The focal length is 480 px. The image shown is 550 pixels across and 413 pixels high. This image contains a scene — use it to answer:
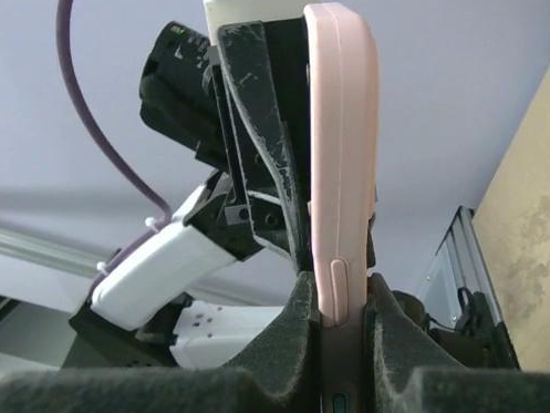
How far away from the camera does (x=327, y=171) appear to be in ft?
0.30

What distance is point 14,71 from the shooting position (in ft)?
2.41

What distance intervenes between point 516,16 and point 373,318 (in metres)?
0.60

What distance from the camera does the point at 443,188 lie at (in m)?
0.69

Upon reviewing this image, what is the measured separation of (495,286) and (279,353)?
512mm

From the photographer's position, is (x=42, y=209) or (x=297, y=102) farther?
(x=42, y=209)

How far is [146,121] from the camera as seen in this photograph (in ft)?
1.14

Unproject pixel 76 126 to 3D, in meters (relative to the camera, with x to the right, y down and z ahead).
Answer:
(-0.285, -0.115, 0.761)

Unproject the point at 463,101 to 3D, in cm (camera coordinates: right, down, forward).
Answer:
(25.4, -14.3, 62.6)

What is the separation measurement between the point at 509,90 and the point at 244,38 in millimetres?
510

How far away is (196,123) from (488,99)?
45.7 cm

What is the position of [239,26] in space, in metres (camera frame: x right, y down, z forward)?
(-0.015, -0.079, 0.221)

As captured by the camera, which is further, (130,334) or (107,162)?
(107,162)

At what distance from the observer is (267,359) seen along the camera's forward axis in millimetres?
81

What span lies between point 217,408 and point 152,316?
1.601ft

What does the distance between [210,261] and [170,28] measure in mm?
182

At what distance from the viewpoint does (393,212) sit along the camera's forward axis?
0.73 metres

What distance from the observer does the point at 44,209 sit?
848 mm

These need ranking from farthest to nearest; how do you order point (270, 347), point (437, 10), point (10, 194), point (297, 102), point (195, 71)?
point (10, 194)
point (437, 10)
point (195, 71)
point (297, 102)
point (270, 347)

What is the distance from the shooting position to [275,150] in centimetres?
20.4

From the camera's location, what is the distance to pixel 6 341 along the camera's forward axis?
133.40 inches

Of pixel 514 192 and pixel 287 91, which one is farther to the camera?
pixel 514 192

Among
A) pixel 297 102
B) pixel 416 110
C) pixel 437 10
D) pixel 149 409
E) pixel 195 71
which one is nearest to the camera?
pixel 149 409
